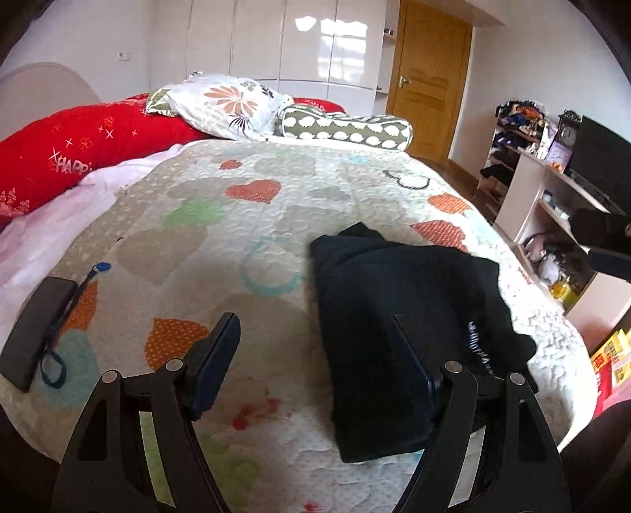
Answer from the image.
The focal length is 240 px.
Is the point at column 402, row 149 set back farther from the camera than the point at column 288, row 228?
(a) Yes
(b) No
(a)
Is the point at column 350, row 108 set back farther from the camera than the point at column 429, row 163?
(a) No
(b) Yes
(a)
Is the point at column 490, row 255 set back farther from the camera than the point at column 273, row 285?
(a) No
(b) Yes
(b)
